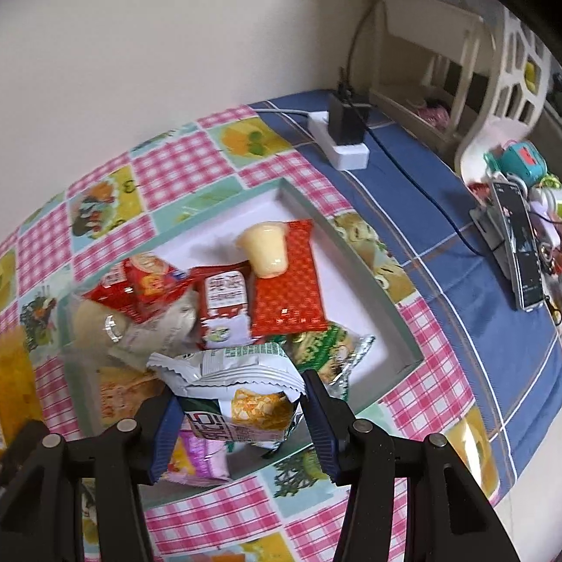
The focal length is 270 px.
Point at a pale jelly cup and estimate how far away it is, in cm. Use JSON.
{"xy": [265, 249], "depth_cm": 20.8}
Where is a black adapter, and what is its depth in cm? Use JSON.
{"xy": [343, 130], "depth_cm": 25.1}
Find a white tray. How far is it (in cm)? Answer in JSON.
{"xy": [367, 303], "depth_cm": 22.2}
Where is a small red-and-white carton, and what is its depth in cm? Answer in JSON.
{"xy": [223, 303], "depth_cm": 21.8}
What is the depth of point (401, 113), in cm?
34.7
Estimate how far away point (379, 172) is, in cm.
28.6
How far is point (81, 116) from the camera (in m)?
0.277
